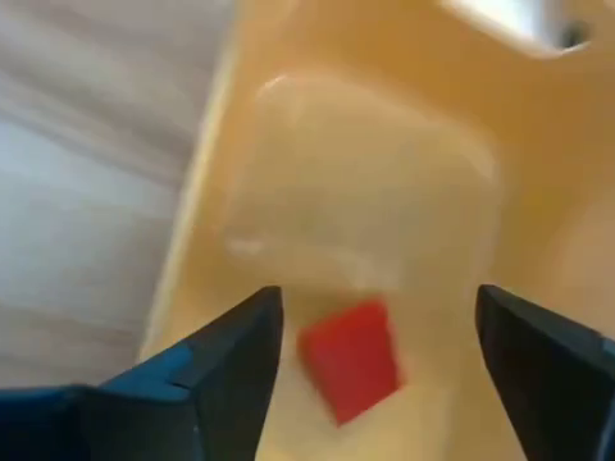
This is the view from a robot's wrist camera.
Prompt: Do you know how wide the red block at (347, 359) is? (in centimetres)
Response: 3.4 centimetres

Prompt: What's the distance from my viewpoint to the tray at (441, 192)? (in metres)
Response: 0.178 metres

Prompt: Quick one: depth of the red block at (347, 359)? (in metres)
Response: 0.156 metres

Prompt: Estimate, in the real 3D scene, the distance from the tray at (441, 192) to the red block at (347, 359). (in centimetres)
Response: 7.9 centimetres

